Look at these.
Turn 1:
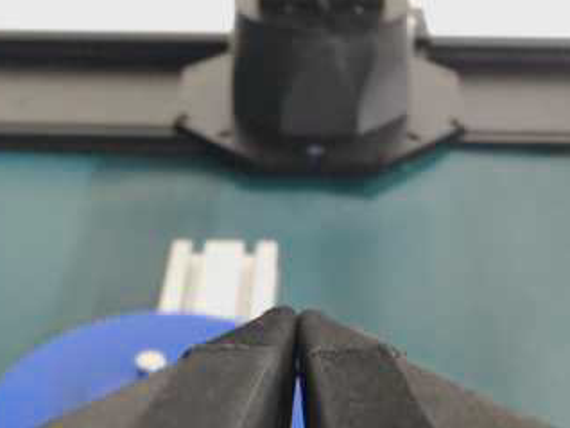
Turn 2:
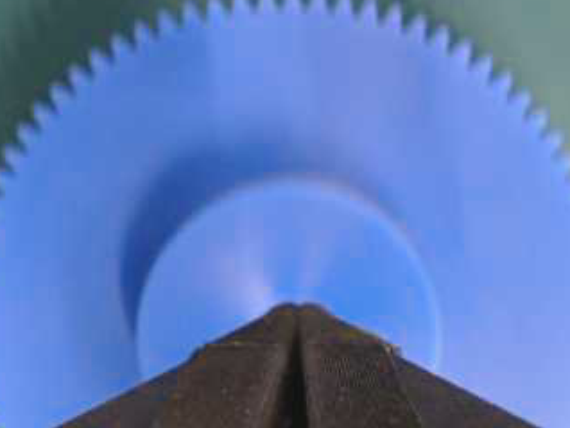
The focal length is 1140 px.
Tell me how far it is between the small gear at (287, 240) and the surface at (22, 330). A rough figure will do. 0.05 meters
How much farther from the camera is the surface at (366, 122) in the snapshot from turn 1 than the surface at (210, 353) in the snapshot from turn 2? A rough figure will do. 0.66 meters
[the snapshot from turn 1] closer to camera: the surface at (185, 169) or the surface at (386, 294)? the surface at (386, 294)
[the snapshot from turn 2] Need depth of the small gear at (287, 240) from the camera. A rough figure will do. 0.21 meters
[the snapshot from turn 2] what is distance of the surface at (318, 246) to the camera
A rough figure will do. 0.21 meters
